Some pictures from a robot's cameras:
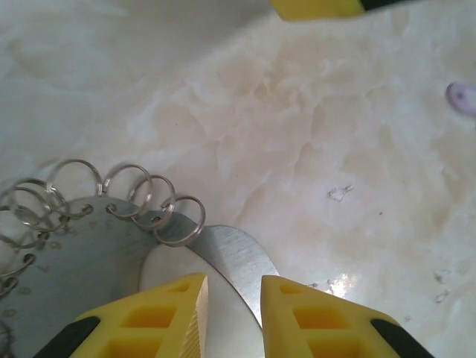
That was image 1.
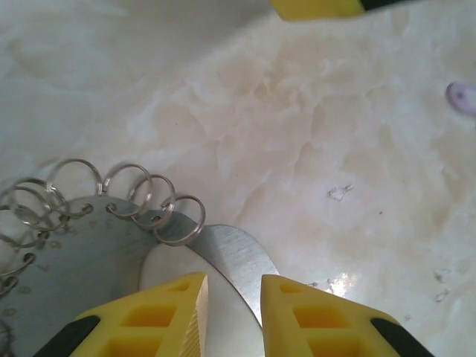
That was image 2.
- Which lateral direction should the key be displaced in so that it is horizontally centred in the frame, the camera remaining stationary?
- left
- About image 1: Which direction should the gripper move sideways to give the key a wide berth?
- left
